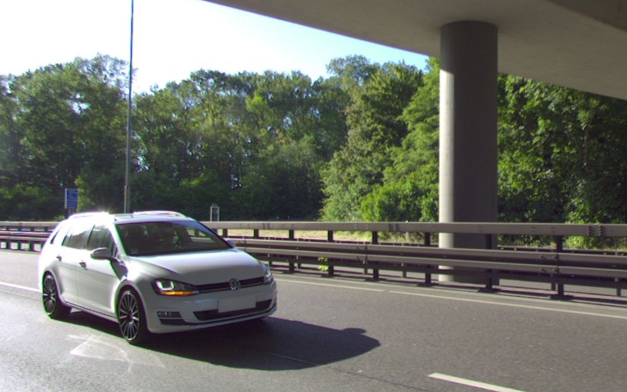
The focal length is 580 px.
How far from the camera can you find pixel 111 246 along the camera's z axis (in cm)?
924

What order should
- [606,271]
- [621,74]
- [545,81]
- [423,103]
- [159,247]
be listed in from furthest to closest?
1. [423,103]
2. [545,81]
3. [621,74]
4. [159,247]
5. [606,271]

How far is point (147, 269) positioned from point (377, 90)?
4538cm

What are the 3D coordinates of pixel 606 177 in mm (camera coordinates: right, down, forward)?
(13014, -811, 24429)

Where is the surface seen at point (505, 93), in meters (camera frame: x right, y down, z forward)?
(9.25, -4.83, 27.20)

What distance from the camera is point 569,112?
24.3 m

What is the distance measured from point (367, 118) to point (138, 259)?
4440cm

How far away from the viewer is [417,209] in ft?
110

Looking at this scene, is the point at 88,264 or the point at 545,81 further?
the point at 545,81

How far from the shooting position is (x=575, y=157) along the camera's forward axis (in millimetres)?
25160

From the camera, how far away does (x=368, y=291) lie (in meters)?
10.3

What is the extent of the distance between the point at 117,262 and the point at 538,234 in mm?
6247

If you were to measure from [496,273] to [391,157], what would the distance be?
39483 millimetres

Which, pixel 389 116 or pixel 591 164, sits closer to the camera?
pixel 591 164

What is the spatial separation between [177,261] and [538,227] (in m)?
5.60

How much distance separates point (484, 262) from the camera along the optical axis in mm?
9435

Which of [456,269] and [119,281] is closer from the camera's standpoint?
[119,281]

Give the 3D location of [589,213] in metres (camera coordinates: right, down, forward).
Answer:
(12.73, 0.79, 25.49)

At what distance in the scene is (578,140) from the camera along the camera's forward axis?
25.0 m

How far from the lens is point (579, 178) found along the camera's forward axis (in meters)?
25.2

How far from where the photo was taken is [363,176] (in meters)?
49.5

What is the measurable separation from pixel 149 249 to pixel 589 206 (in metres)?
22.0

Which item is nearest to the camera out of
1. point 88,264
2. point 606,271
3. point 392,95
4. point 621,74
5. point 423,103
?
point 606,271
